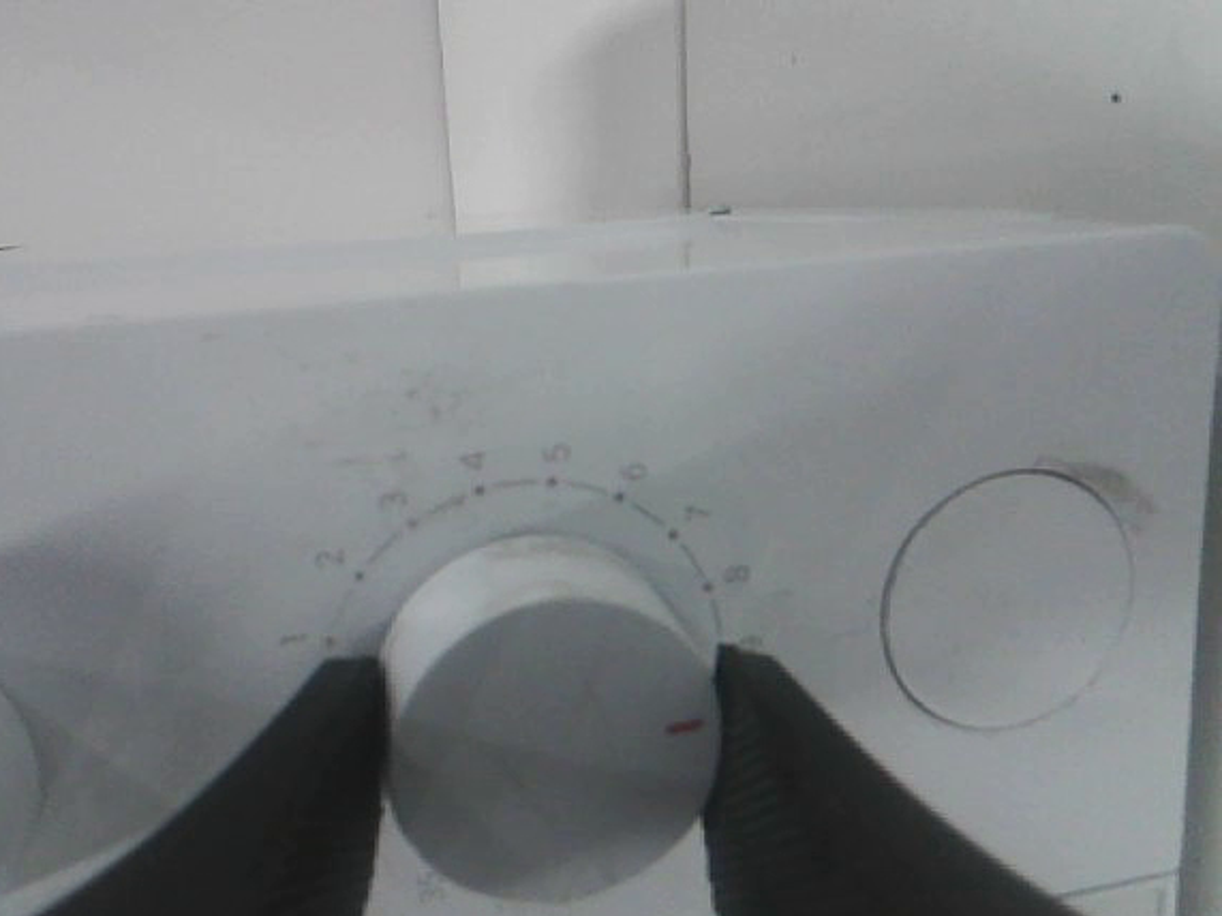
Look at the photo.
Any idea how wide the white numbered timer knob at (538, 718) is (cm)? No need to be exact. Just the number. 3
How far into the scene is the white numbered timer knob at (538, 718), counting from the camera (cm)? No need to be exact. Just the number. 11
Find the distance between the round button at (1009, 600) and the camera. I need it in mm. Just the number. 136
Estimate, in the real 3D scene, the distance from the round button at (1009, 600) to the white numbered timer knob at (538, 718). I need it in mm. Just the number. 66
